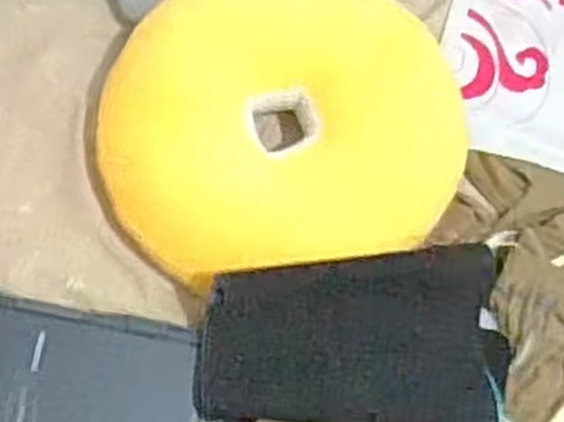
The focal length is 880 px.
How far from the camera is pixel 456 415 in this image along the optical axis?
91.0 cm

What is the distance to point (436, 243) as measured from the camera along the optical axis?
3.164 feet

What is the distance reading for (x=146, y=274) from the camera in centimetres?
94.4

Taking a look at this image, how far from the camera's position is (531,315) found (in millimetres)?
945

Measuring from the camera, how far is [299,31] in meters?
0.971

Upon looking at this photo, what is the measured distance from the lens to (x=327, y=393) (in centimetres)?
90.3

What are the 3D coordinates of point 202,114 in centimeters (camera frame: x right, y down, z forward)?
(-8.8, -10.2, 95.8)

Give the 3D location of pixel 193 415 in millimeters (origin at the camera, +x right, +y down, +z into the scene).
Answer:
(-94, 215, 905)

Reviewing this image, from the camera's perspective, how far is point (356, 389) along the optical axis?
908 mm

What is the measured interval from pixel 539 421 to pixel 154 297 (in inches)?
16.74

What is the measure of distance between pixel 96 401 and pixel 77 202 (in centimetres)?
22.3

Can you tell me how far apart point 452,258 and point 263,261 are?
0.671ft

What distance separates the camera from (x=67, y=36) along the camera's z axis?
1.032 metres

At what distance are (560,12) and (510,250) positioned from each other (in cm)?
30.3

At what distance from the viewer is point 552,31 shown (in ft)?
3.482

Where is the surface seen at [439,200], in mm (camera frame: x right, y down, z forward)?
(167, -9, 964)
